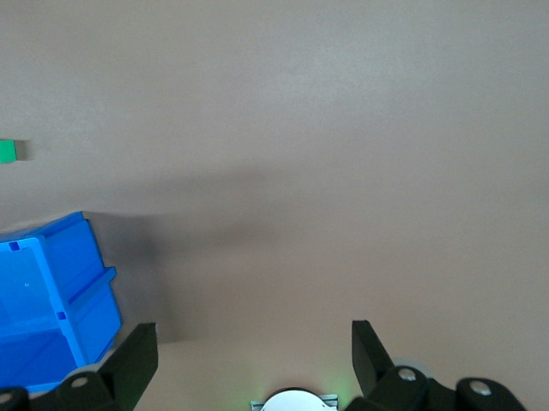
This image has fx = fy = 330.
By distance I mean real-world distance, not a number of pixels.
straight-line distance point x=231, y=26 to point x=90, y=298 ... 0.49 meters.
d(point x=159, y=259, point x=516, y=250) ... 0.65 meters.
shallower of point x=516, y=250 and point x=231, y=26 ... Point x=231, y=26.
farther of point x=159, y=259 and point x=115, y=372 ... Point x=159, y=259.
distance from camera to point x=364, y=182 ... 0.57 meters.
point x=187, y=242 depth from viewpoint ... 0.61 meters.
sensor-to-point x=90, y=298 distance ... 0.55 meters.
